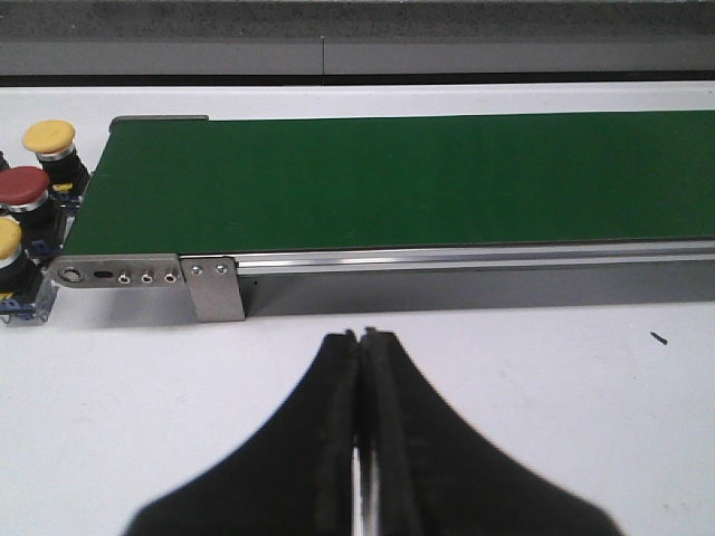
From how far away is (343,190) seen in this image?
39.8 centimetres

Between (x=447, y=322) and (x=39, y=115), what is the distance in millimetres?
463

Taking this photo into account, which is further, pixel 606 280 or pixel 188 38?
pixel 188 38

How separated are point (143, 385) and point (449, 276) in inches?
9.27

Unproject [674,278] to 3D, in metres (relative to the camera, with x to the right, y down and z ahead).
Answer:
(0.251, 0.028, 0.439)

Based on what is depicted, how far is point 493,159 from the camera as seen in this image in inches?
16.79

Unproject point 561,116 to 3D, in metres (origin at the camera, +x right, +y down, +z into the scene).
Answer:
(0.172, -0.107, 0.467)

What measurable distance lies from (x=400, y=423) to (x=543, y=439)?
11.95 inches

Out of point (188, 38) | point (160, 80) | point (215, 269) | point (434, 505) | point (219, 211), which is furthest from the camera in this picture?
point (160, 80)

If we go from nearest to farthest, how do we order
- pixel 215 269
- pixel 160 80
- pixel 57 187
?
pixel 215 269, pixel 57 187, pixel 160 80

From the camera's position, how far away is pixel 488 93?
0.615 m

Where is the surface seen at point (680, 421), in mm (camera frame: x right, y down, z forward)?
(208, 115, 356)

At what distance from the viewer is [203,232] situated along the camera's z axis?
0.365 m

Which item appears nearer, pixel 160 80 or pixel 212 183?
pixel 212 183

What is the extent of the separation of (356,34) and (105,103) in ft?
0.902

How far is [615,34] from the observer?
59.2 centimetres

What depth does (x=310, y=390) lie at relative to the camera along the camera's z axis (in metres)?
0.092

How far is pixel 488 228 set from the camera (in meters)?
0.373

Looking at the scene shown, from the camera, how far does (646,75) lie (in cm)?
64.2

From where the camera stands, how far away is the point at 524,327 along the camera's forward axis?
403 mm

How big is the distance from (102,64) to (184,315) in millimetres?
348

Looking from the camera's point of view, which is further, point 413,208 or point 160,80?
point 160,80

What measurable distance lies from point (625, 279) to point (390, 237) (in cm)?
20.5
